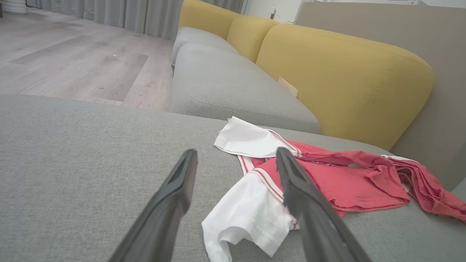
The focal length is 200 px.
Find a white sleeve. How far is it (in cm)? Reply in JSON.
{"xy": [249, 215], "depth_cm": 19.3}
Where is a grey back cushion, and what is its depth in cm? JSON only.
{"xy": [223, 87], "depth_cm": 72.8}
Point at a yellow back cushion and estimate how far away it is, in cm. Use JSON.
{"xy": [362, 80], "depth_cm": 72.5}
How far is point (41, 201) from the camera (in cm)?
19.0
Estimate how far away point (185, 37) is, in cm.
172.6
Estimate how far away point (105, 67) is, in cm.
154.4
